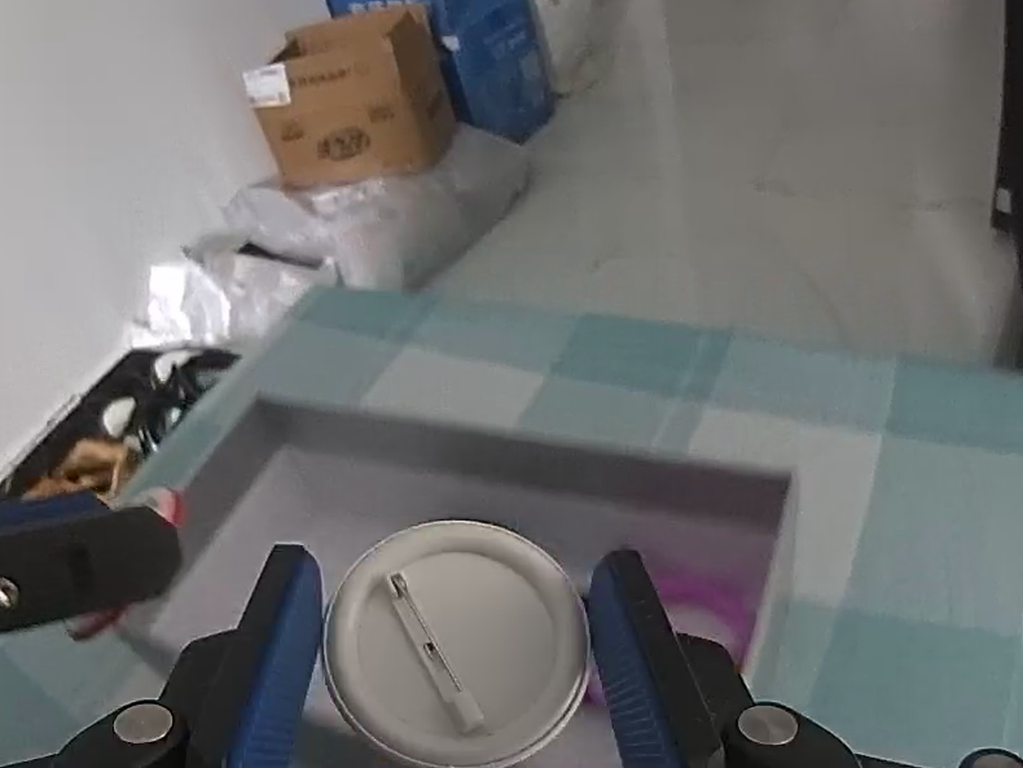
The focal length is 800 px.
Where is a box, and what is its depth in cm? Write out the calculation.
Pixel: (348, 102)
Edge pixels: (260, 126), (442, 76)
Apparent size = √((442 − 260)² + (126 − 76)²) = 189 px
Real size ≈ 29.4 cm
Distance = focal length × real size ÷ apparent size = 800 × 29.4 ÷ 189 = 124.4 cm
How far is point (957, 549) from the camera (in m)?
0.216
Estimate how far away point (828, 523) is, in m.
0.242
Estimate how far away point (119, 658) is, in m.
0.273
